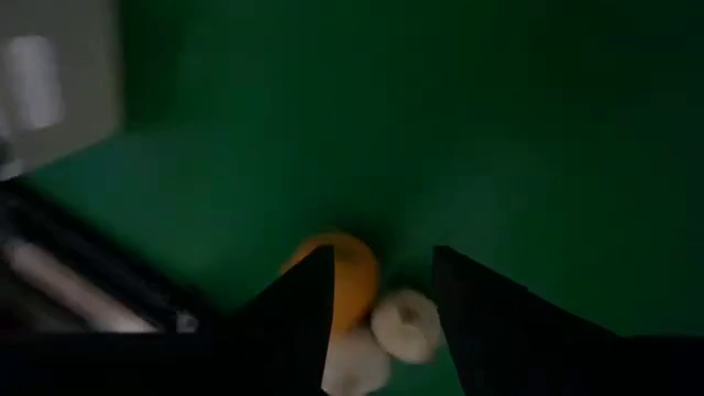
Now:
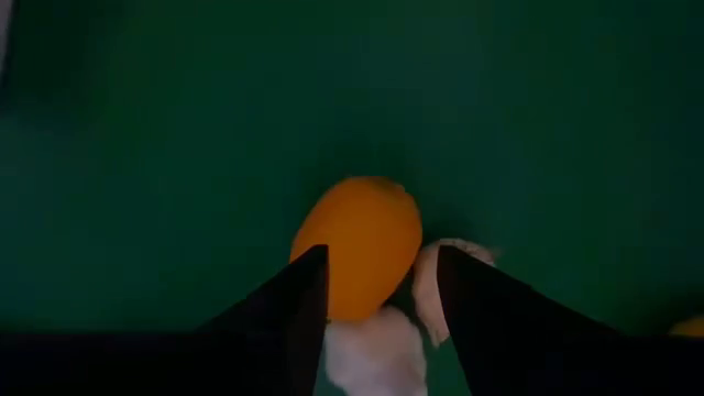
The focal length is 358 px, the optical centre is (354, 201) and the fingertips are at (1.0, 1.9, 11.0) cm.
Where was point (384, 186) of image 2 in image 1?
[343, 255]
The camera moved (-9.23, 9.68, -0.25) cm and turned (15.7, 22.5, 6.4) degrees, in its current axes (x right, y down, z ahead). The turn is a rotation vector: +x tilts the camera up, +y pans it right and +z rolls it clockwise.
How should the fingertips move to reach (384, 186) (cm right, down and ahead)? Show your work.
Match in image 1: (343, 255)
Lens distortion: small
Without the rotation = (343, 255) rotated by (-15.7, -22.5, -6.4) degrees = (198, 385)
Disparity in y = 385 - 186 = 199 px
Pixels from centre = 385 - 201 = 184 px
Depth = (focal length * move down - pixels from centre * move ahead) / disparity = (358 * 9.68 - 184 * (-0.25)) / 199 = (3465.44 - (-46)) / 199 = 3511.44 / 199 = 17.6 cm
Right of the camera = (x - centre x) * depth / focal length = (384 - 354) * 17.6 / 358 = 1.5 cm
Down from the camera = (y - centre y) * depth / focal length = (186 - 201) * 17.6 / 358 = -0.7 cm
Offset = (right, down, depth) - fingertips = (1.5, -0.7, 17.6) - (1.0, 1.9, 11.0) = (0.5, -2.6, 6.6) cm
Between the fingers? no
